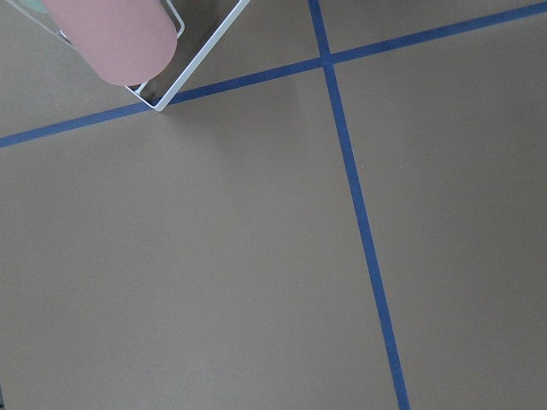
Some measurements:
Q: How far away from the viewer does the point at (114, 30) sit, in inches?
A: 11.2 inches.
Q: camera to the point at (284, 317) distance pls
Answer in inches.
A: 15.0 inches.
Q: What distance is the point at (352, 26) from the camera at, in inches?
A: 14.9 inches.
Q: In this photo, does the point at (455, 332) lie less than 10 inches from the point the shot was taken from? Answer yes or no.
A: No.
Q: Estimate the distance that separates the point at (455, 332) and the point at (284, 317). Answer in inches.
A: 6.2 inches.
